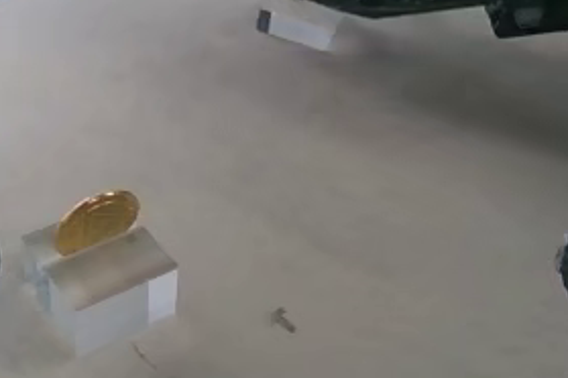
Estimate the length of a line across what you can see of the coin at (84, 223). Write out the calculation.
Actual span ≈ 2.2 cm
Endpoints: (55, 236), (139, 201)
Span in the image = √((139 − 55)² + (236 − 201)²) = 91 px
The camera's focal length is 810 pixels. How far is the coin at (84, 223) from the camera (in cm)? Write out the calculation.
Distance = focal length × actual span / span in the image = 810 × 2.2 / 91 = 19.6 cm
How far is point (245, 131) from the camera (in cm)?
26.2
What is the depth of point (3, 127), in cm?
25.8
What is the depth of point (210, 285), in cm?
21.2
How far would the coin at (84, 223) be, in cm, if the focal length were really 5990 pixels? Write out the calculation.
Distance = focal length × actual span / span in the image = 5990 × 2.2 / 91 = 144.8 cm
